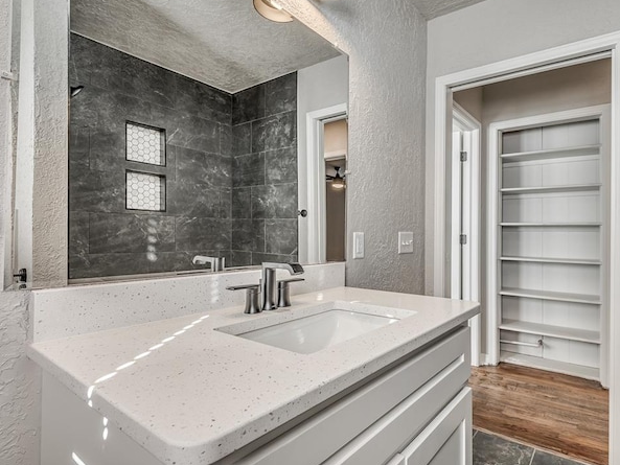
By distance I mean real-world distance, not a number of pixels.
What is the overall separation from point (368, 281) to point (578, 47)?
150 cm

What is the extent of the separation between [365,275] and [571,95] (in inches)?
94.0

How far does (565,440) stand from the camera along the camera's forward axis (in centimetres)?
199

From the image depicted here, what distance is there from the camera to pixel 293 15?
4.57ft

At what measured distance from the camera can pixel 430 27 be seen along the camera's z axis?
2257mm

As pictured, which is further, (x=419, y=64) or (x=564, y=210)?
(x=564, y=210)

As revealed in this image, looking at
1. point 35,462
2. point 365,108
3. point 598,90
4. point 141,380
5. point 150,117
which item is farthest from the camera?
point 598,90

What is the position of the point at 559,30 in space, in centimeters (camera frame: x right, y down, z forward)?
(123, -99, 182)

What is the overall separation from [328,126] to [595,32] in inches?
53.4

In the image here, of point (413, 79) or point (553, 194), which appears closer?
point (413, 79)

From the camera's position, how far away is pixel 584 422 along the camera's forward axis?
216 cm

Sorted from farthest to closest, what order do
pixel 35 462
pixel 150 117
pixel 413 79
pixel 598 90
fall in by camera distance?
1. pixel 598 90
2. pixel 413 79
3. pixel 150 117
4. pixel 35 462

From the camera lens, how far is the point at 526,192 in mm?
3174

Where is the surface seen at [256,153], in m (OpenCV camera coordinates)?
(-0.18, -0.27, 1.28)

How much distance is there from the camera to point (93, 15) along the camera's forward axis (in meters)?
0.91

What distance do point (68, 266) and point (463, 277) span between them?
2870 mm

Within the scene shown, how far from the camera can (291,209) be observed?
140 centimetres

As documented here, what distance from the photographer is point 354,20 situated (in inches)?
67.1

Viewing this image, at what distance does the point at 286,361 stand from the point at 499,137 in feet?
10.0

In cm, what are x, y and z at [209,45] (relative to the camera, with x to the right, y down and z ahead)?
(-31, -58, 117)

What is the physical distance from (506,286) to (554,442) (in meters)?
1.52

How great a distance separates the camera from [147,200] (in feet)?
3.25

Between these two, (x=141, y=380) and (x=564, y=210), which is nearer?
(x=141, y=380)
